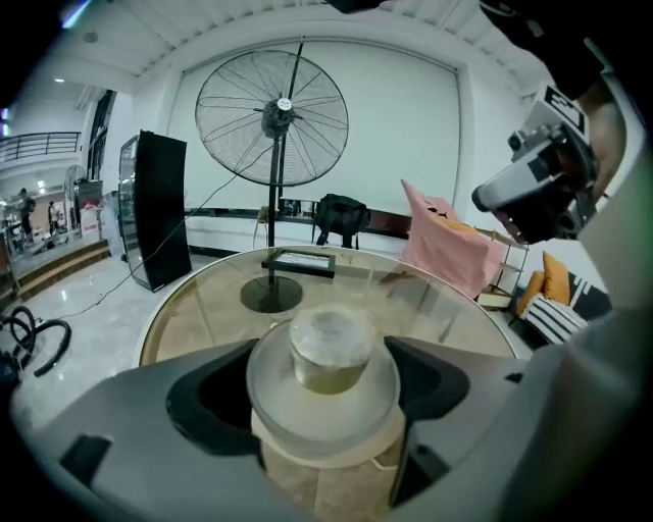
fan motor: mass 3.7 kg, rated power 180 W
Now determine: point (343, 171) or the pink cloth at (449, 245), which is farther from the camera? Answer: Point (343, 171) lies farther out.
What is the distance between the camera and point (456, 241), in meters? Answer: That's 0.674 metres.
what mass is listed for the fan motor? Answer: 3.7 kg
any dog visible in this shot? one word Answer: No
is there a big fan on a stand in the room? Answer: Yes, a large fan on a black stand is behind the table.
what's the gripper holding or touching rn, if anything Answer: A pale round dish-like object
